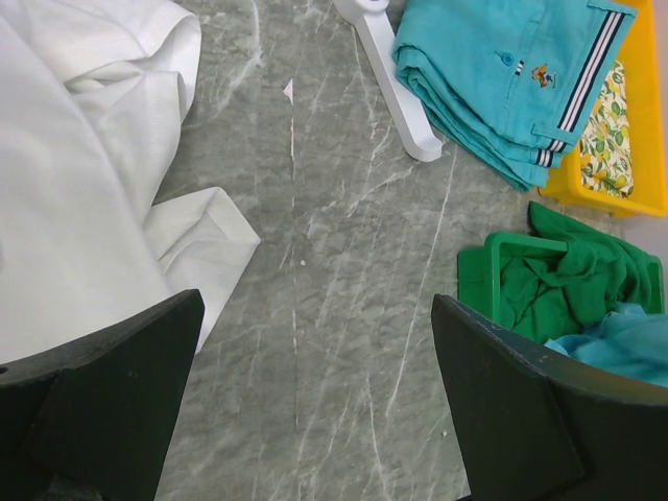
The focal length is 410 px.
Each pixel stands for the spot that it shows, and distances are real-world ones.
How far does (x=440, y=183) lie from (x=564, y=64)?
21.8 centimetres

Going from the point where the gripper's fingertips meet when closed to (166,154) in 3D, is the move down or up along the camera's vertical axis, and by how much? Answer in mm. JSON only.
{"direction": "up", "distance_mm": 83}

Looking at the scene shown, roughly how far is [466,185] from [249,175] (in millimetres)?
267

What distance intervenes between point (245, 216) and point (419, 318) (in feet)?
0.694

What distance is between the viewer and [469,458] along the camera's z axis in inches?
4.34

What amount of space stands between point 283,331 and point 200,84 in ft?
0.727

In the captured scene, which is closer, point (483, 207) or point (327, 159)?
point (327, 159)

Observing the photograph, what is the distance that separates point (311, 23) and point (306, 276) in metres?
0.249

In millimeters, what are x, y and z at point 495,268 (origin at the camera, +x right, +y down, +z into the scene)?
(163, 16, 408)

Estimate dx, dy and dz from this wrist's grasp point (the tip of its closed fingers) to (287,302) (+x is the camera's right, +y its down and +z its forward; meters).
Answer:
(-0.034, 0.026, 0.212)

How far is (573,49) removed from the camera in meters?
0.487

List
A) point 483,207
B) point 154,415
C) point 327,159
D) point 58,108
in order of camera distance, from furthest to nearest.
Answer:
1. point 483,207
2. point 327,159
3. point 58,108
4. point 154,415

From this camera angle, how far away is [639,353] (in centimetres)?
42.6

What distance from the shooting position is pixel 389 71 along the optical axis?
0.419 metres

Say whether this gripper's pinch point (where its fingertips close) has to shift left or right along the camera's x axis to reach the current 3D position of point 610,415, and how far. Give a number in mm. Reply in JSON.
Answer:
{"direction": "right", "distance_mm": 44}

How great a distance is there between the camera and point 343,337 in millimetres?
387

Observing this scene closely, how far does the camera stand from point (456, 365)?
122mm

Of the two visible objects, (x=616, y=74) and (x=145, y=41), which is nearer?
(x=145, y=41)

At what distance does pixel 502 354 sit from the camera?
0.091m

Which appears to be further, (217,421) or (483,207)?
(483,207)

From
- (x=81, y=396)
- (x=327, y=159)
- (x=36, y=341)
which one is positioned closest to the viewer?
(x=81, y=396)

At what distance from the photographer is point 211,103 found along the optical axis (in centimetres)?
34.4

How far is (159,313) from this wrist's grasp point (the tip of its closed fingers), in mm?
55

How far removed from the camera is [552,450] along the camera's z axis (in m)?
0.069

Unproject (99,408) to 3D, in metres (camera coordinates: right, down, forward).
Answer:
(-0.049, 0.033, 0.085)

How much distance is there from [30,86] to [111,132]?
0.047 m

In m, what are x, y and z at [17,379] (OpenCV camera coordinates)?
(-0.054, 0.022, 0.070)
